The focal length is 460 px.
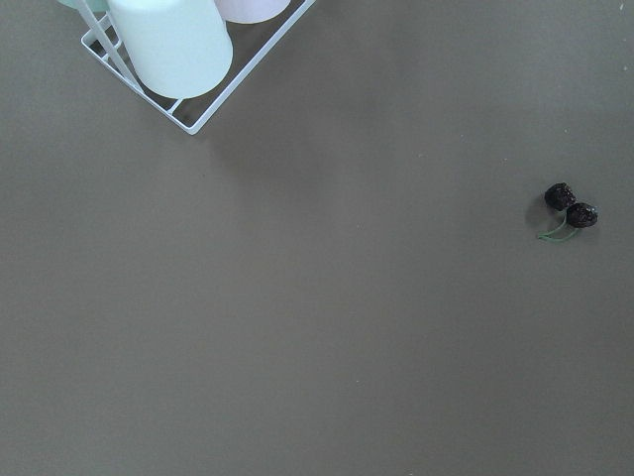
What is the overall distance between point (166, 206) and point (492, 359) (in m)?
0.325

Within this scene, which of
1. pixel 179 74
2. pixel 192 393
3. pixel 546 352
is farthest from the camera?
pixel 546 352

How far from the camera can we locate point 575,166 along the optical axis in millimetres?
448

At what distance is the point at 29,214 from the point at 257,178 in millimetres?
203

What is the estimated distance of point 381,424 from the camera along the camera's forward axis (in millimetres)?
403

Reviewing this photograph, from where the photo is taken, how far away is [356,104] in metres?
0.440

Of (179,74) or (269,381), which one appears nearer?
(179,74)

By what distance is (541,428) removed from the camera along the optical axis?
0.412 metres

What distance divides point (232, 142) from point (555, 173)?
311 millimetres

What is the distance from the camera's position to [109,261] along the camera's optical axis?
1.329 feet

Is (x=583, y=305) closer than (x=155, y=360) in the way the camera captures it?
No

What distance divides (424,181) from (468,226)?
5.8 centimetres

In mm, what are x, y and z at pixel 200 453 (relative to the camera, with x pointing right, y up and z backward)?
(-99, -180, -389)

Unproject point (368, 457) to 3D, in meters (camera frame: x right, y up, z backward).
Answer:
(0.044, -0.187, -0.398)

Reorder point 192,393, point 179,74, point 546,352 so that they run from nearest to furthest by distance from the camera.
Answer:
point 179,74
point 192,393
point 546,352

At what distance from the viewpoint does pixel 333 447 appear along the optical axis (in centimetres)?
39.7

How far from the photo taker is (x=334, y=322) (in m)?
0.411

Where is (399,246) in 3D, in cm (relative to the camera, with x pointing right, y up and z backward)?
(7.6, -0.5, -42.5)

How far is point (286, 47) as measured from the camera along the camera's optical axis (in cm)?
44.3

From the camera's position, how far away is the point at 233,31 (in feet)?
1.446

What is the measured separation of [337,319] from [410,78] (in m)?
0.242
